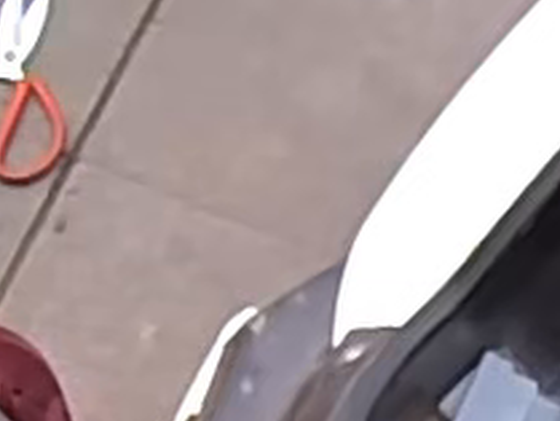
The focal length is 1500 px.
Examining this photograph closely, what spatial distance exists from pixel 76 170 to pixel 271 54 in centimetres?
20.8

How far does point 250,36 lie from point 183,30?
2.28 inches

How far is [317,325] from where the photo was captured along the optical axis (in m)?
0.704

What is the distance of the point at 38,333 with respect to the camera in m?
1.122

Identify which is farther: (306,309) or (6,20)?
(6,20)

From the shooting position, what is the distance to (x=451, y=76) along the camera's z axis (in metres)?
1.287

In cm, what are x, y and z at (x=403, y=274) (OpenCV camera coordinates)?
(4.9, 2.6, 61.4)

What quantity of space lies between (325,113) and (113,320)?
10.24 inches

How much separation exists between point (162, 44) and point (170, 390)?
12.31 inches

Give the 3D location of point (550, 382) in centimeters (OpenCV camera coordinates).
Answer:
(10.4, 6.7, 59.9)

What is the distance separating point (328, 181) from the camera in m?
1.208

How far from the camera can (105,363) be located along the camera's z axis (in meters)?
1.118

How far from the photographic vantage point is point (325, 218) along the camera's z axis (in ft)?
3.881

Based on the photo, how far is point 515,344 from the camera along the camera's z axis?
1.950 ft

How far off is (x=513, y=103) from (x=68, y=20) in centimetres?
71.0

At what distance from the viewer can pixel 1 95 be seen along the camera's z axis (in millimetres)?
1207

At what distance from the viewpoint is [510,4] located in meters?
1.329

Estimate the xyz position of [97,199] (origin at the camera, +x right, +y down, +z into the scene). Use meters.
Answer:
(-0.143, -0.008, 1.168)

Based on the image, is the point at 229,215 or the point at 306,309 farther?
the point at 229,215

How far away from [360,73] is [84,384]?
0.365 m
